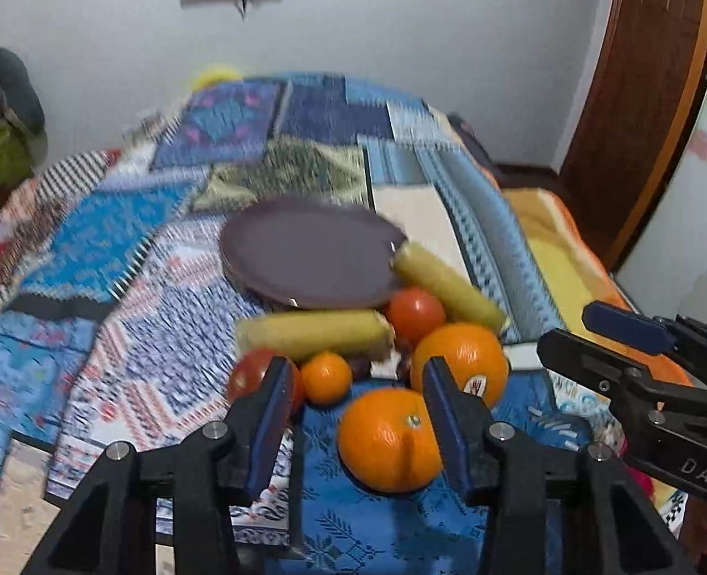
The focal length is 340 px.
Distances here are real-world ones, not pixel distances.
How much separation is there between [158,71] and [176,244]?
1263mm

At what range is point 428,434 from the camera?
17.0cm

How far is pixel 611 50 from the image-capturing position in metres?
1.238

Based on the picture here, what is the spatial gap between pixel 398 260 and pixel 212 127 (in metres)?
0.457

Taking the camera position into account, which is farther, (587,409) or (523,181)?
(523,181)

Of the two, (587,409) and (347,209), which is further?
(347,209)

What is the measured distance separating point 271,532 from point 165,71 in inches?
60.50

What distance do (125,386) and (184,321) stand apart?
3.04 inches

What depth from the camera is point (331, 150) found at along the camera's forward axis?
1.686 ft

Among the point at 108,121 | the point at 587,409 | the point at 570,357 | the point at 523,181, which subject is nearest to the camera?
the point at 570,357

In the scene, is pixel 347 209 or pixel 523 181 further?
pixel 523 181

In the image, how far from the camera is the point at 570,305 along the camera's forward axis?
322 mm

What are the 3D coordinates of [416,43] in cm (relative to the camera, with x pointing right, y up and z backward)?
(28.2, 111.1, -126.0)

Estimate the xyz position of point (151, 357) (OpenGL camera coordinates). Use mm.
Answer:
(-146, -52, -214)

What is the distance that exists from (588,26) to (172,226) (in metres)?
2.412

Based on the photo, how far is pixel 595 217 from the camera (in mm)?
1736

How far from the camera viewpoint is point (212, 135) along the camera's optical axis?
1.692 ft

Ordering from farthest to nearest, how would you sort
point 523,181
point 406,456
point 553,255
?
point 523,181, point 553,255, point 406,456

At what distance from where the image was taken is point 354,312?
0.843 ft

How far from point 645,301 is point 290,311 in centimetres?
140.4

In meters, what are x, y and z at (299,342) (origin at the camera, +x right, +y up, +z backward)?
(-0.036, -0.037, -0.225)

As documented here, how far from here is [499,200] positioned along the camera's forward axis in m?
0.411

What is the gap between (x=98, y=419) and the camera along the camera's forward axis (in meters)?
0.168
